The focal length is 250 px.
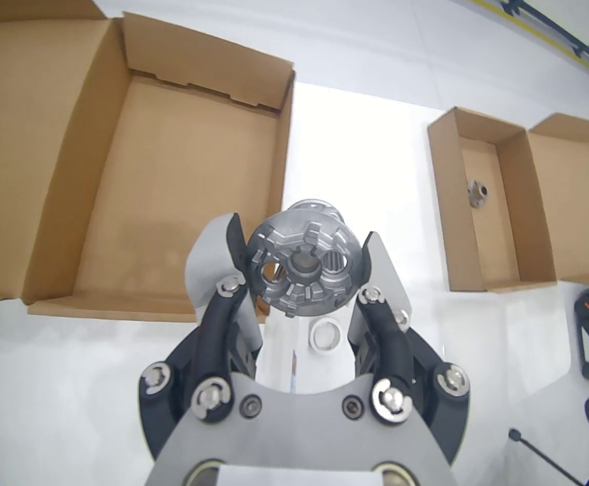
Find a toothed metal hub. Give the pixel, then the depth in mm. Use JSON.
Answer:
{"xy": [300, 272], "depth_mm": 124}

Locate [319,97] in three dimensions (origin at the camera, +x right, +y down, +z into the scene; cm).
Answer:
(4.2, -24.3, 39.8)

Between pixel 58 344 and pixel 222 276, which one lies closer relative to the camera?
pixel 222 276

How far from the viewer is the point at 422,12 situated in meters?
1.36

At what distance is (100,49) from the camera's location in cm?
24.6

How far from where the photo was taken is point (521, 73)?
160.7cm

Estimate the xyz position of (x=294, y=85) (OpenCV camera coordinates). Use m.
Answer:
(0.000, -0.205, 0.308)

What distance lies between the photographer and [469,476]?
39.1cm

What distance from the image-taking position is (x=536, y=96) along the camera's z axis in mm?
1614

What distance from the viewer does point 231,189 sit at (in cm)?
32.8

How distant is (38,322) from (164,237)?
160 mm

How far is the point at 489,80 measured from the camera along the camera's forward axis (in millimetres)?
1449

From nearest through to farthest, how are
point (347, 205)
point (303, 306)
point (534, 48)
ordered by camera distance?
point (303, 306), point (347, 205), point (534, 48)

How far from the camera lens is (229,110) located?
34.4 centimetres

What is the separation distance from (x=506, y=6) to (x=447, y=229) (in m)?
2.88

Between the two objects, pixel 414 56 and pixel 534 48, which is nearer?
pixel 414 56

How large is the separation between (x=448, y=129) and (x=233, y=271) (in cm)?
47.8

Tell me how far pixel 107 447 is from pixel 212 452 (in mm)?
324
